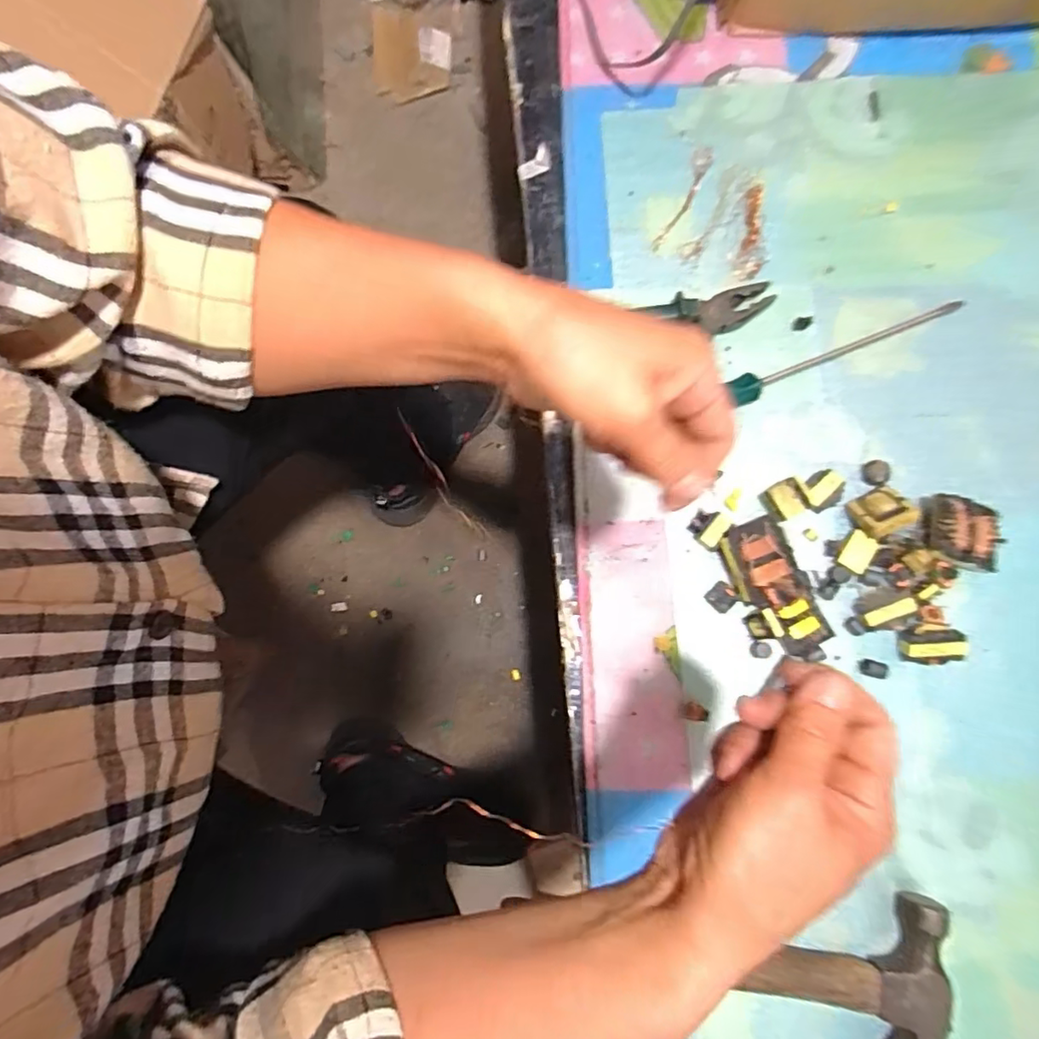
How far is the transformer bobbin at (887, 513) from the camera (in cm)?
44.7
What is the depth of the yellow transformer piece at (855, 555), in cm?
45.5
